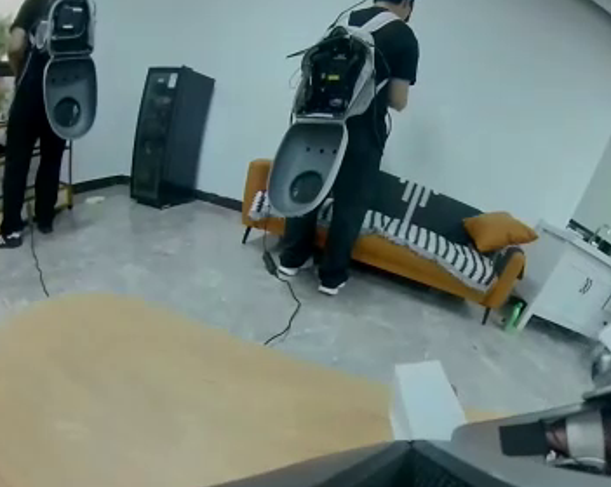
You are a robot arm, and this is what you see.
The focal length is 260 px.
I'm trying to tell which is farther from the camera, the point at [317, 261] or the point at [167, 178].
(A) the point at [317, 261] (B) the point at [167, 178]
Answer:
(B)
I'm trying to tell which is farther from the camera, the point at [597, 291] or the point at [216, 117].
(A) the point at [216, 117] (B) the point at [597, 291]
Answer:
(A)
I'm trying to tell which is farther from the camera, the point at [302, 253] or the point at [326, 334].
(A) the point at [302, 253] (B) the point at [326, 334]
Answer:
(A)
